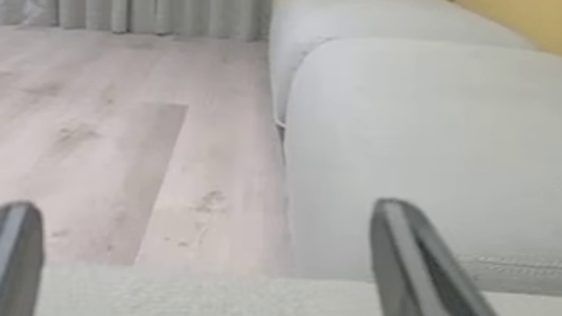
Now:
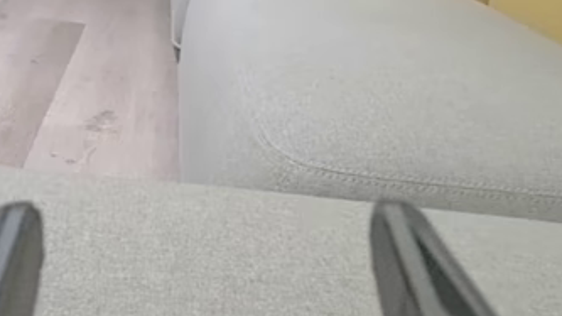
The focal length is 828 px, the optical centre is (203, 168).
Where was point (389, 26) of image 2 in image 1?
[499, 101]
